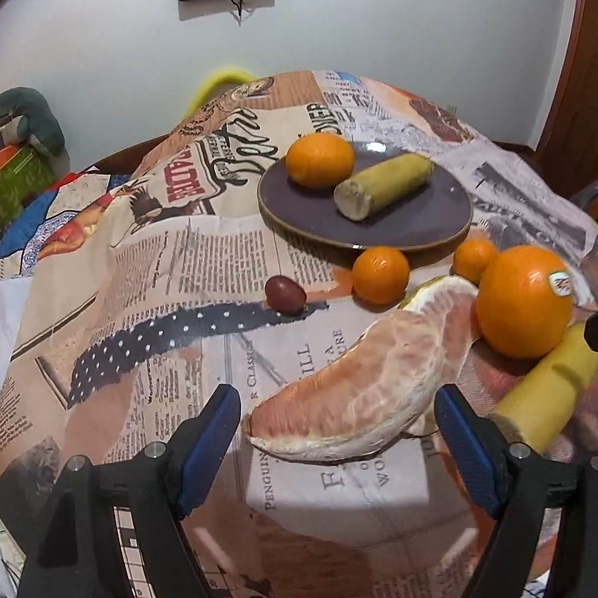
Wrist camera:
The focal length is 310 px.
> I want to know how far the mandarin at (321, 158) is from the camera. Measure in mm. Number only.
244
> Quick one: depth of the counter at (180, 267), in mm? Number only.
194
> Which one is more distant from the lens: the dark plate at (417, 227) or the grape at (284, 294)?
dark plate
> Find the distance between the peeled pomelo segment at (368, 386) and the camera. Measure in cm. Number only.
12.2
